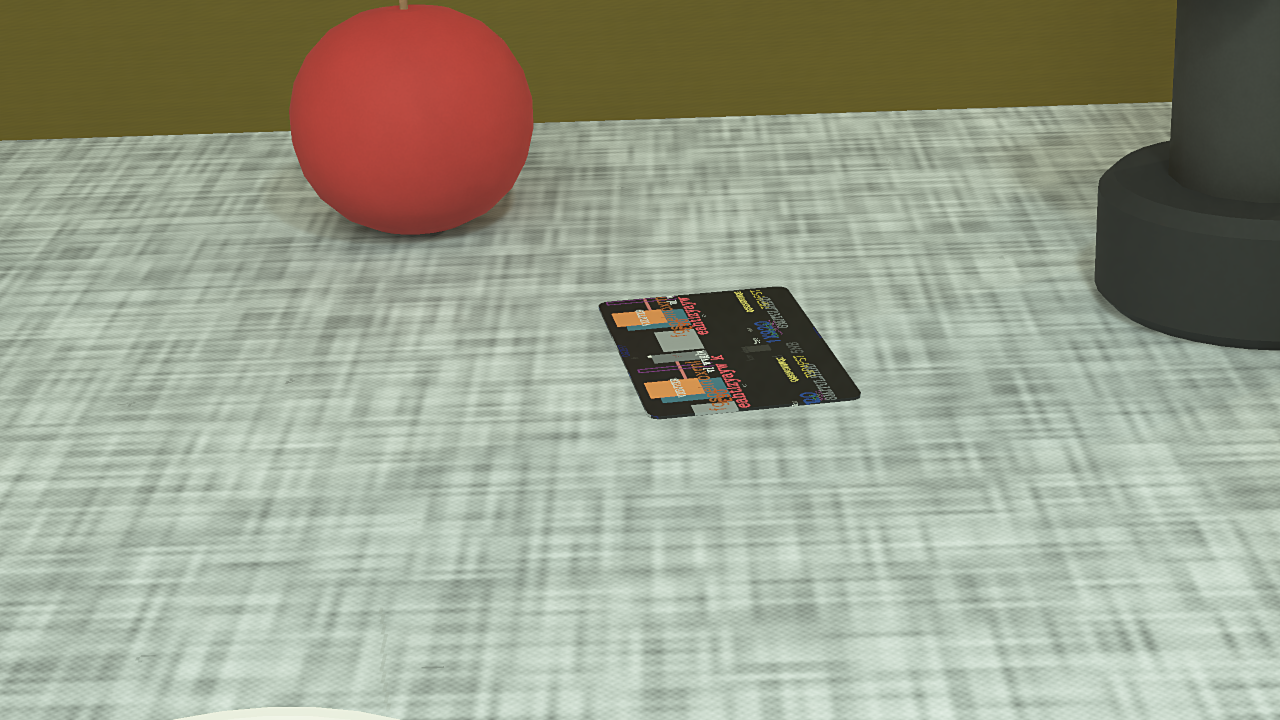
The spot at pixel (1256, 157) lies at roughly 0.581 meters from the camera.
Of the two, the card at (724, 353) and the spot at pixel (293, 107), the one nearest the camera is the card at (724, 353).
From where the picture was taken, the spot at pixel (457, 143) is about 0.664 meters away.
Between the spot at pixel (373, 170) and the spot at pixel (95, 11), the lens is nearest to the spot at pixel (373, 170).
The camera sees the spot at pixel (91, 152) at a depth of 0.802 meters.
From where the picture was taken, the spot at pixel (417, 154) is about 0.662 meters away.
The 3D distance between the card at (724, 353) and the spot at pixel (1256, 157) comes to 0.145 meters.
